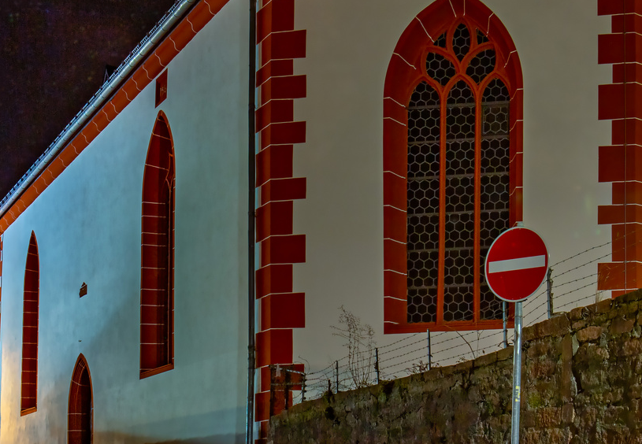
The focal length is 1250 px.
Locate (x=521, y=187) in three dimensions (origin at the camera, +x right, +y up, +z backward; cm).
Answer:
(222, 38, -1399)

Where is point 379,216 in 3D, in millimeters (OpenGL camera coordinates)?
(670, 60, -14448)

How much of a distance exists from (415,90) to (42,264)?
13.8m

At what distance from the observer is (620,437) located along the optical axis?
24.4ft

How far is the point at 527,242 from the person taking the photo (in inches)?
337

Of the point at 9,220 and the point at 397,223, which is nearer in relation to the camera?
the point at 397,223

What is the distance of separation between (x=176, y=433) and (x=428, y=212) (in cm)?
529

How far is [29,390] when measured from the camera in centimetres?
2742

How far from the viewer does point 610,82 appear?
13.9 meters

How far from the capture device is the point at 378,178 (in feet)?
47.7

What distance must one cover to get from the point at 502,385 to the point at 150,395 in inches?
434

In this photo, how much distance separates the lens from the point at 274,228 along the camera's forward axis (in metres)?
14.7

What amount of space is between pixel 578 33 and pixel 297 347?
15.7 feet

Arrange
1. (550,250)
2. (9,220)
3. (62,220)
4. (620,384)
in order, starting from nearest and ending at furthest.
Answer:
1. (620,384)
2. (550,250)
3. (62,220)
4. (9,220)

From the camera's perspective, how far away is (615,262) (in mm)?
13371

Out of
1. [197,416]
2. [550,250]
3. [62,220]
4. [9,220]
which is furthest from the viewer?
[9,220]

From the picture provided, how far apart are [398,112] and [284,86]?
1392 millimetres

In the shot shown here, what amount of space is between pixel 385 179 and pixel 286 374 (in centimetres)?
252

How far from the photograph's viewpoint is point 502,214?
571 inches

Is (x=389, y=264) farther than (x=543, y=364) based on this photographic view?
Yes

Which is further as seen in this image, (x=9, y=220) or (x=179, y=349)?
(x=9, y=220)

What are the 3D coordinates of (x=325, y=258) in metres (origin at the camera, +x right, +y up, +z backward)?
(0.05, -0.42, -14.48)

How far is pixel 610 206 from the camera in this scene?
13.6 m
